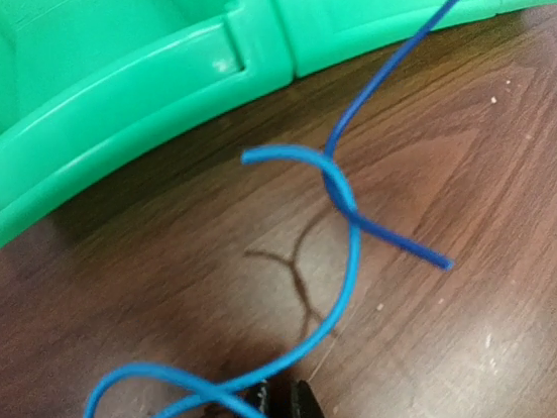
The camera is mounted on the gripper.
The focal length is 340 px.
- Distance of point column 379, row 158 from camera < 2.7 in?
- no
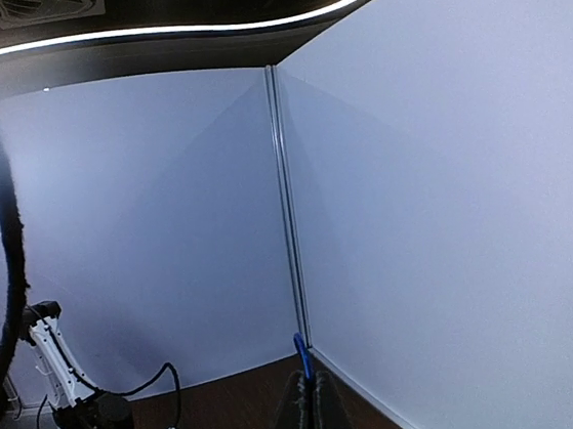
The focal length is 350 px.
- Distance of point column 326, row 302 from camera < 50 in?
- yes
